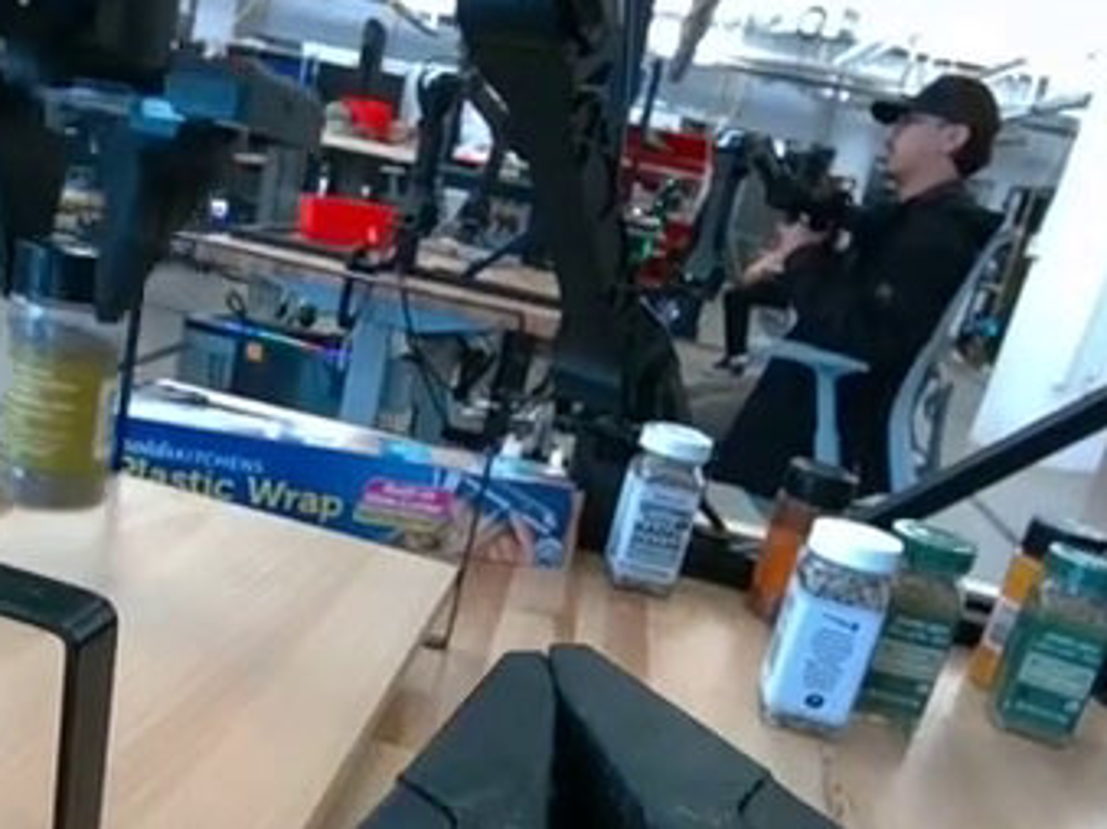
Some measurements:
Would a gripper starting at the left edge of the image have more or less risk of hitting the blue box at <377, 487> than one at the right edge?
more
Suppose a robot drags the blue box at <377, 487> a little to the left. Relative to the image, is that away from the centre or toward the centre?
away from the centre
